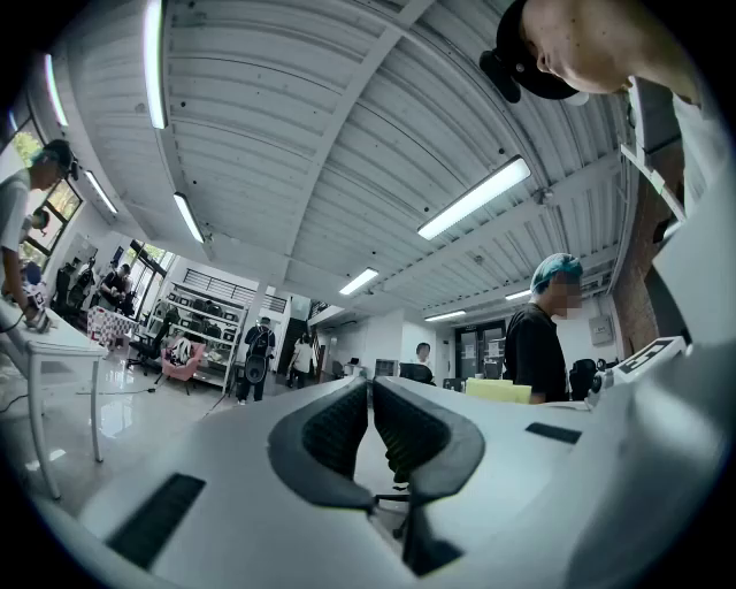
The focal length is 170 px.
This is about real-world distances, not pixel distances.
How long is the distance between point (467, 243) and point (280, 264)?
347.6 cm

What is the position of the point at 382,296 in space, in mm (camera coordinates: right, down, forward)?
(388, 80, 4283)

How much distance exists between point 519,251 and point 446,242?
4.034 ft

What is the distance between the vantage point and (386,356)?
4.62 metres

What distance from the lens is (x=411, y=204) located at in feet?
5.98

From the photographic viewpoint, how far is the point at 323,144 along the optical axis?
3.784 ft

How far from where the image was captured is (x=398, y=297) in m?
4.25

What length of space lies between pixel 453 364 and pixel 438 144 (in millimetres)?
5776

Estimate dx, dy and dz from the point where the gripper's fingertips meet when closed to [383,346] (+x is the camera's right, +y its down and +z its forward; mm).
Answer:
(473, 1503, 4729)

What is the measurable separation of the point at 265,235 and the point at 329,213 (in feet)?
4.36

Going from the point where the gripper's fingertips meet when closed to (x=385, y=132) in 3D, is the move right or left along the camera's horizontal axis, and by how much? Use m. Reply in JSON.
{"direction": "right", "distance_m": 0.152}

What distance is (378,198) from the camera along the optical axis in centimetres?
181.0

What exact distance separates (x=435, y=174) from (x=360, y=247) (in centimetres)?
155.7

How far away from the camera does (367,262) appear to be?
3.09 meters

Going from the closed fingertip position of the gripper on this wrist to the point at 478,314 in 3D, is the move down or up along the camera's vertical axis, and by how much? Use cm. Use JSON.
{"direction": "down", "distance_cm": 56.8}

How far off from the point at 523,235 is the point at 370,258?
7.807 ft

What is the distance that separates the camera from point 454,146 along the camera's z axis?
1.14 meters

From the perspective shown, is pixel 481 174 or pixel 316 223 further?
pixel 316 223

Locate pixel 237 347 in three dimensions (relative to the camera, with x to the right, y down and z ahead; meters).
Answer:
(-2.790, 1.190, 3.130)

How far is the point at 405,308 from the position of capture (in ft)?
15.55

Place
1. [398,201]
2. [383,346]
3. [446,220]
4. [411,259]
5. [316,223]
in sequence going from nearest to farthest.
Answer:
[446,220], [398,201], [316,223], [411,259], [383,346]

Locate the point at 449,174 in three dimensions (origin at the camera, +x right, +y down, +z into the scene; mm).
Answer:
(801, -1159, 1396)

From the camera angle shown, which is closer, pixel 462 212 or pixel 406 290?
pixel 462 212

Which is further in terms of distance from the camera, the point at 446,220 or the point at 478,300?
the point at 478,300

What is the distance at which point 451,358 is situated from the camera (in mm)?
5090

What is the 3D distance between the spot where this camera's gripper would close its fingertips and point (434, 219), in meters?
1.77

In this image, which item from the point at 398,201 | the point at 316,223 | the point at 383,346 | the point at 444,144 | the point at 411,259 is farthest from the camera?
the point at 383,346
